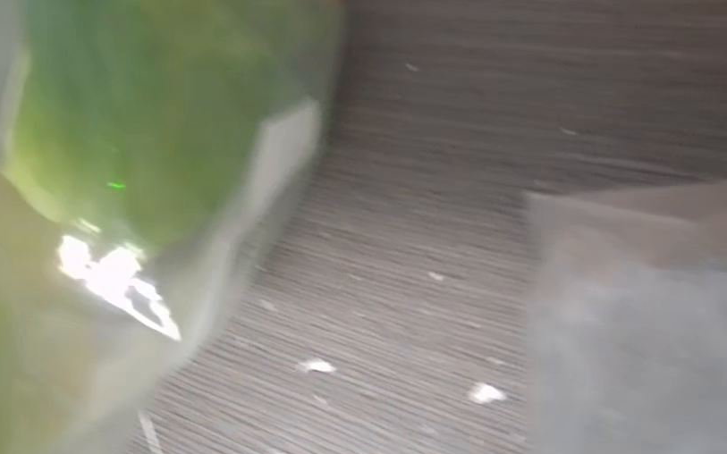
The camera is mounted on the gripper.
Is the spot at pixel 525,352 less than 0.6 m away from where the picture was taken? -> yes
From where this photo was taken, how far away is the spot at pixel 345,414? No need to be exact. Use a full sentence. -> The spot at pixel 345,414 appears at a camera distance of 0.27 m.
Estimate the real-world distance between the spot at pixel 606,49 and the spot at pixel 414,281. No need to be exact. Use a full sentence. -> The distance of the spot at pixel 606,49 from the spot at pixel 414,281 is about 0.10 m.
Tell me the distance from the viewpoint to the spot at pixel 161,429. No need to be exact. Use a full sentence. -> From the viewpoint of this photo, the spot at pixel 161,429 is 0.30 m away.
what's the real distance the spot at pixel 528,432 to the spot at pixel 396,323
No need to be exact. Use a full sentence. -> In the real scene, the spot at pixel 528,432 and the spot at pixel 396,323 are separated by 0.07 m, point to point.
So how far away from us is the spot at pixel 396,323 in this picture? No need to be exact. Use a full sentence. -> The estimated depth of the spot at pixel 396,323 from the camera is 0.27 m.
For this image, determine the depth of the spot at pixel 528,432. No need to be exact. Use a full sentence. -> The camera is separated from the spot at pixel 528,432 by 0.24 m.
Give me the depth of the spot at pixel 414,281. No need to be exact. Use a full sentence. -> The picture puts the spot at pixel 414,281 at a depth of 0.26 m.
